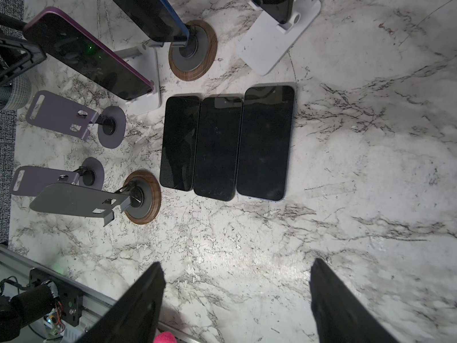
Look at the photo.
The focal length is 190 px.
> To reach the purple phone at x=52, y=30, which way would the white stand at x=269, y=37 need to slide across the image, right or left?
left
> Which vertical direction in the image takes the gripper toward the white stand at x=269, y=37, down or up?
up
> Gripper should approach the purple phone at x=52, y=30. Up or down in the image?
up
> If the gripper moves 470mm straight forward, do its fingertips overshoot the position level with the purple phone at x=52, y=30?
yes
